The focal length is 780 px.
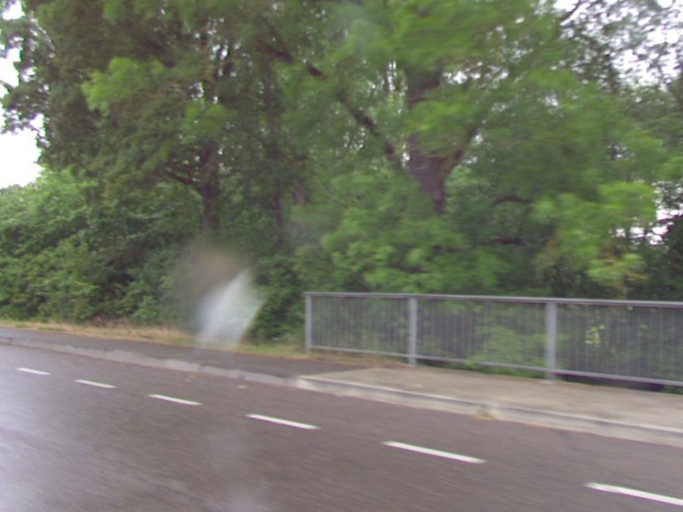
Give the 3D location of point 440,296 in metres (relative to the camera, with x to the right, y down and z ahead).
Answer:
(1.51, 0.60, 11.75)

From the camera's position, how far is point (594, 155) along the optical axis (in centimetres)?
1383

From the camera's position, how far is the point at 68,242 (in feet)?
82.8

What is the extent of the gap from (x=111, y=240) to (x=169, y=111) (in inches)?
263

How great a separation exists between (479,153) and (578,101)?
199 centimetres

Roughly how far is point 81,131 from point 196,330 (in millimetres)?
5974

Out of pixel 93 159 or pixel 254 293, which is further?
pixel 93 159

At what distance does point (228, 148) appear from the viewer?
15069mm

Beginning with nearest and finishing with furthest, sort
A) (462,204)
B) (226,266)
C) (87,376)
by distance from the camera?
(87,376) → (462,204) → (226,266)

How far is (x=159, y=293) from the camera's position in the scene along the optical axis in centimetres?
1926

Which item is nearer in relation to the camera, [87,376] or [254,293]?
[87,376]

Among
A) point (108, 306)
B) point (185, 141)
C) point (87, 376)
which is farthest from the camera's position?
point (108, 306)

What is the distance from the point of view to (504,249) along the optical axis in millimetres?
13433

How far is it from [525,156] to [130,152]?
807cm

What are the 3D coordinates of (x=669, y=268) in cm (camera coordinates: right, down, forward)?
(605, 21, 1388)

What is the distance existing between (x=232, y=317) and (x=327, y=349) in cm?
447

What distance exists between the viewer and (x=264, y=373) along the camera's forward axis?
10389mm

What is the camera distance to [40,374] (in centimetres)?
1203

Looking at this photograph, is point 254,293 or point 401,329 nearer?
point 401,329

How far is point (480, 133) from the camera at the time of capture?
11.5 meters

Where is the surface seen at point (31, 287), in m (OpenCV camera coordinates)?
(-8.06, 0.80, 21.70)

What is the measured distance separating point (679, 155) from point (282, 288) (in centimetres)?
787

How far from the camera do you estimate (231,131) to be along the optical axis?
53.1 ft
